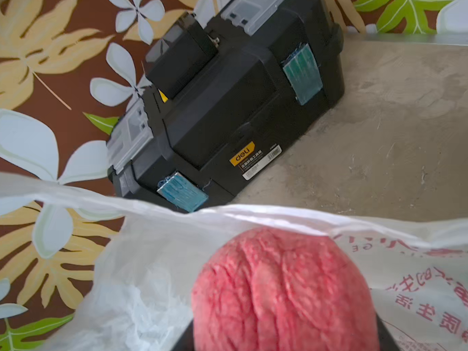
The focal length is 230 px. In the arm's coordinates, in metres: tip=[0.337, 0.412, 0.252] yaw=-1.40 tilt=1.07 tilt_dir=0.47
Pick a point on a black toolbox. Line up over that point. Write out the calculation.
Black toolbox: pixel (236, 96)
Spot straight below the gripper: (263, 324)
Gap right in the picture ~ -0.084 m
Gap up in the picture ~ 0.269 m
Picture right, in the arm's axes = (cos(yaw), sin(yaw)) = (cos(-1.40), sin(-1.40)) = (0.170, -0.985)
Picture up, in the arm's axes = (-sin(yaw), cos(yaw)) = (0.985, 0.170)
Move = gap right * picture right + gap up * picture up = -0.084 * (0.170, -0.985) + 0.269 * (0.985, 0.170) = (0.251, 0.128) m
Goal = tip + move = (0.337, 0.412) + (0.251, 0.128) = (0.588, 0.540) m
Length of the move = sqrt(0.251**2 + 0.128**2) = 0.282 m
Lined up to begin with (within 0.02 m)? 0.282 >= 0.02, so no
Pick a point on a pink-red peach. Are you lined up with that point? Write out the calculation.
Pink-red peach: pixel (285, 301)
Spot straight below the gripper: (263, 324)
Gap right in the picture ~ 0.020 m
Gap up in the picture ~ 0.005 m
Picture right, in the arm's axes = (cos(yaw), sin(yaw)) = (cos(-1.40), sin(-1.40)) = (0.170, -0.985)
Picture up, in the arm's axes = (-sin(yaw), cos(yaw)) = (0.985, 0.170)
Move = gap right * picture right + gap up * picture up = 0.020 * (0.170, -0.985) + 0.005 * (0.985, 0.170) = (0.008, -0.019) m
Goal = tip + move = (0.337, 0.412) + (0.008, -0.019) = (0.345, 0.393) m
Length of the move = sqrt(0.008**2 + (-0.019)**2) = 0.021 m
Lined up (within 0.02 m)? 0.021 >= 0.02, so no
